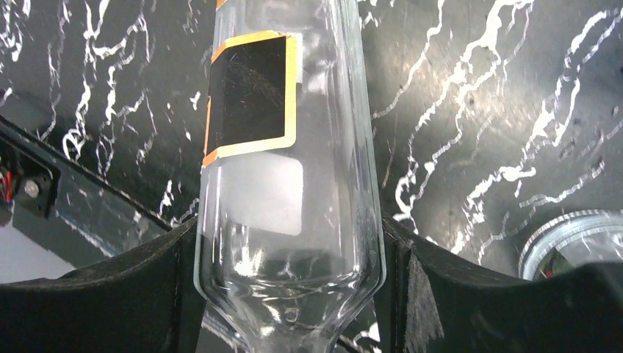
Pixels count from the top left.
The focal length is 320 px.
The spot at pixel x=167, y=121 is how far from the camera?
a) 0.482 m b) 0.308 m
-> b) 0.308 m
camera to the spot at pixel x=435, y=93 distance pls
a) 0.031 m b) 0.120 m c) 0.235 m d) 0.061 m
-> c) 0.235 m
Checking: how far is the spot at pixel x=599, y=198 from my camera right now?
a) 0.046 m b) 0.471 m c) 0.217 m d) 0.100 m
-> c) 0.217 m
